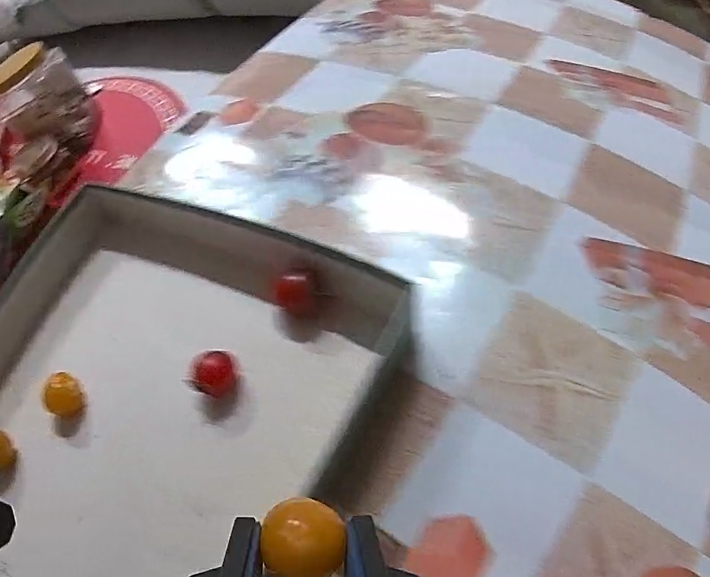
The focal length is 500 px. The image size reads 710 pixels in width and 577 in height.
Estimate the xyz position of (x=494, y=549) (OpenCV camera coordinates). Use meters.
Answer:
(0.057, 0.097, 0.169)

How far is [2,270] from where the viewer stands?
1.575ft

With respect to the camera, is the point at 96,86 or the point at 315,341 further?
the point at 96,86

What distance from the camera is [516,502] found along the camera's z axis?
0.583 feet

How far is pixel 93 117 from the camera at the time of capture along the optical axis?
701 millimetres

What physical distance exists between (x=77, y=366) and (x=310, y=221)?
147mm

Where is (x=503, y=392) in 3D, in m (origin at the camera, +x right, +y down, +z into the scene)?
(0.064, 0.042, 0.203)

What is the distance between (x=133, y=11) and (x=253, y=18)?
0.429 meters

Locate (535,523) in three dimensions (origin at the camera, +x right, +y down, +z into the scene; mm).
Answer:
(74, 88, 172)

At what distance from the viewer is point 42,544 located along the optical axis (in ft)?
0.591

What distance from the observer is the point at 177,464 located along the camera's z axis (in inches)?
7.78

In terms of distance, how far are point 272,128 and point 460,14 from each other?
0.668 ft

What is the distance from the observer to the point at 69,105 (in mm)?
657

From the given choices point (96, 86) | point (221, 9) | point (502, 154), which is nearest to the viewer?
point (502, 154)

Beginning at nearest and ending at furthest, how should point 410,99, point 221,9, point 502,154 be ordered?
1. point 502,154
2. point 410,99
3. point 221,9

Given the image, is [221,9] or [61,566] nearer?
[61,566]

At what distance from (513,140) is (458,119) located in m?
0.037

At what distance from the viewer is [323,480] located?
168mm

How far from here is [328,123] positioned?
0.310m

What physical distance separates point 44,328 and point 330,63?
0.884ft

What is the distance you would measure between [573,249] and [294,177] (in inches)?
6.23

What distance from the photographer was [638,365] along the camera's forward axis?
0.661 feet
